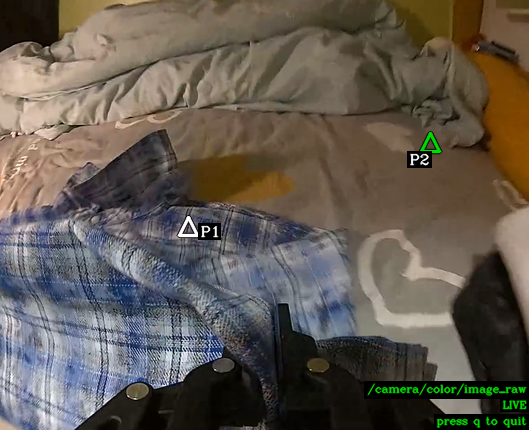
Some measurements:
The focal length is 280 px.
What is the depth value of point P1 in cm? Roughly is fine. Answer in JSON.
{"value_cm": 27}
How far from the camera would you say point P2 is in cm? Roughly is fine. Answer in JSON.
{"value_cm": 48}
